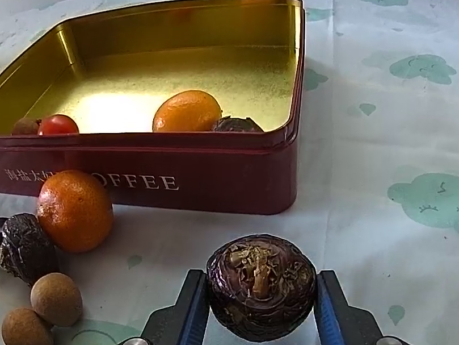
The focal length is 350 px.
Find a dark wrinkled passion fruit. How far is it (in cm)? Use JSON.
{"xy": [261, 278], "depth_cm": 10.6}
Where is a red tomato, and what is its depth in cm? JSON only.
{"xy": [59, 124], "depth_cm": 19.7}
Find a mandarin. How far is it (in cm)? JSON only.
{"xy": [75, 213], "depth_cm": 14.6}
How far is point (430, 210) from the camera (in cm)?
16.9
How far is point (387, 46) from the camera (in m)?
0.286
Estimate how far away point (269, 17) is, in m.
0.264
